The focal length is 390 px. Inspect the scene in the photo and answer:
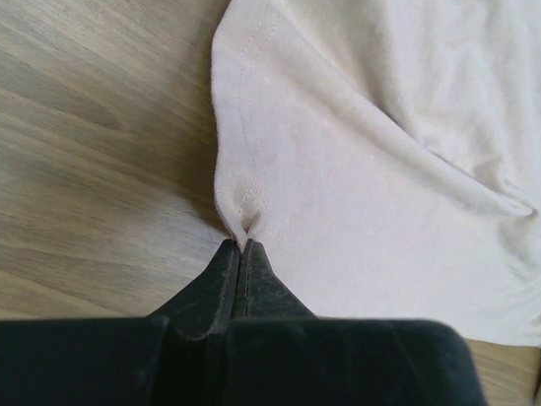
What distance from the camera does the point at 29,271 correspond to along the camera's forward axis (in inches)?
6.45

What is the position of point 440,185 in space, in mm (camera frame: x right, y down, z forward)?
(112, -11, 257)

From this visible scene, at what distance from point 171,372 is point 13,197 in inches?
5.76

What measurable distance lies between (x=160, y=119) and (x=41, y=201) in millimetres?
61

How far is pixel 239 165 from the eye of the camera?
0.629 feet

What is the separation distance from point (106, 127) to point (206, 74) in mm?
50

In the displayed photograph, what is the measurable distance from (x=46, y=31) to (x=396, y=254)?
0.763ft

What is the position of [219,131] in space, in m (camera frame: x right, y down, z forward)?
(-0.024, -0.034, 0.183)

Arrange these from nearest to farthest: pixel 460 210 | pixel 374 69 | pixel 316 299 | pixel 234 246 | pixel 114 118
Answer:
pixel 234 246 → pixel 114 118 → pixel 374 69 → pixel 316 299 → pixel 460 210

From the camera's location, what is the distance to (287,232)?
0.714 ft

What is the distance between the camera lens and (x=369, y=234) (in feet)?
0.812

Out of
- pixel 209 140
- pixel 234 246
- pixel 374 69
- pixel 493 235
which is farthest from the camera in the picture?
pixel 493 235

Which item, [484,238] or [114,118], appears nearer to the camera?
[114,118]

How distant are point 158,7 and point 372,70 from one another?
114 millimetres

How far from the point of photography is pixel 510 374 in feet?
1.287

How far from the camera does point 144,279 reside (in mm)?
189

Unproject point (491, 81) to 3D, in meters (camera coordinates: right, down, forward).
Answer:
(0.144, -0.079, 0.254)

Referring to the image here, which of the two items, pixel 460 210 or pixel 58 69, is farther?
pixel 460 210

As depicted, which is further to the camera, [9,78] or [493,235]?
[493,235]

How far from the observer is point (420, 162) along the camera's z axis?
0.784ft

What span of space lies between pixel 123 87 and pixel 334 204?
0.130 m

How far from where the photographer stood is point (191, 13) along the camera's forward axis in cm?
16.5

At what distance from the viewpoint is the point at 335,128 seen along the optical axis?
212 millimetres
